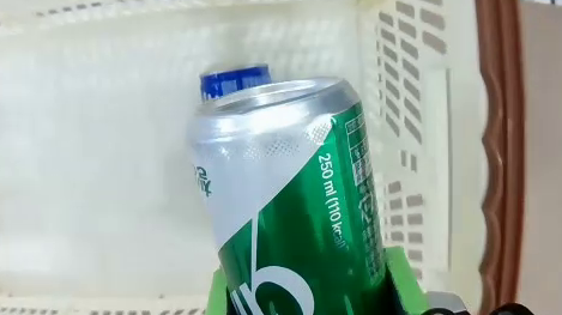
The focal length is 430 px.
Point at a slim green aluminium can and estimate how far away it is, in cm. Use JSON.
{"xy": [281, 152], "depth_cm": 9.7}
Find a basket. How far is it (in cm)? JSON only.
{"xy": [65, 32], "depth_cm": 30.7}
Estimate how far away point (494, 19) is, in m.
0.144
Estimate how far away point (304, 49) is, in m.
0.327
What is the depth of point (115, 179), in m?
0.331
